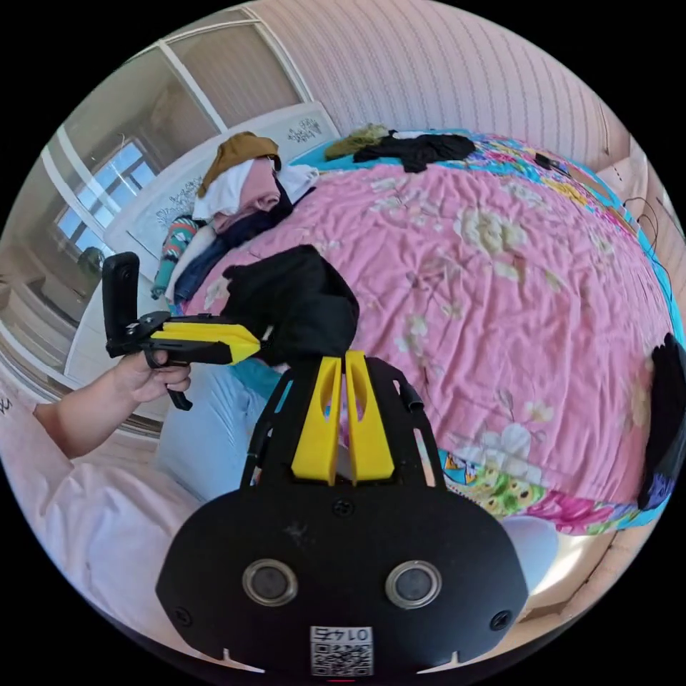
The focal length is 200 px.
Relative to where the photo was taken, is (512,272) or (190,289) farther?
(190,289)

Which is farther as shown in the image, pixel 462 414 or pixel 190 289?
pixel 190 289

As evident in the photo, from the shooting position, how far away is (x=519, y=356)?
7.02 inches

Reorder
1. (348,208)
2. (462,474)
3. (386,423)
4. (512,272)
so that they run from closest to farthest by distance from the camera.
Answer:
(386,423) → (462,474) → (512,272) → (348,208)

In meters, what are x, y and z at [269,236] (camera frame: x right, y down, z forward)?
(-0.209, -0.314, 0.480)

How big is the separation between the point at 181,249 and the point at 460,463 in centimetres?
82.2

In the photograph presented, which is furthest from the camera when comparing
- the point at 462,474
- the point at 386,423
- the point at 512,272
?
the point at 512,272

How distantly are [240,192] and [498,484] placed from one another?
29.39 inches

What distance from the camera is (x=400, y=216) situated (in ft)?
1.175

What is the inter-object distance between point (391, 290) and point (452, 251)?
0.129 metres

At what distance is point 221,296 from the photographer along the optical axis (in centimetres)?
43.0

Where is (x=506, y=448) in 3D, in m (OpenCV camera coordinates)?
(0.170, 0.102, 0.155)

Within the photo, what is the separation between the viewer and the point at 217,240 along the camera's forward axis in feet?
1.699

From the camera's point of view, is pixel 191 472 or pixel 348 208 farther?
pixel 348 208

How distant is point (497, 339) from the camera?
0.648 ft

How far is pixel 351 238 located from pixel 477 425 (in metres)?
0.378

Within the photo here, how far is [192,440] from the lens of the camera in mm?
245

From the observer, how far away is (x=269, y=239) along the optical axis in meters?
0.471

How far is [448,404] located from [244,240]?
0.661 metres

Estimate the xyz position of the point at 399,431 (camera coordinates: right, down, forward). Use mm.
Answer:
(20, 30, 70)

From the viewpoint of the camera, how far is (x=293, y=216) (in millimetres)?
496

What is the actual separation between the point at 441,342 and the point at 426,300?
0.067 metres

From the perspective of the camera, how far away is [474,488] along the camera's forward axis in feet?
0.545
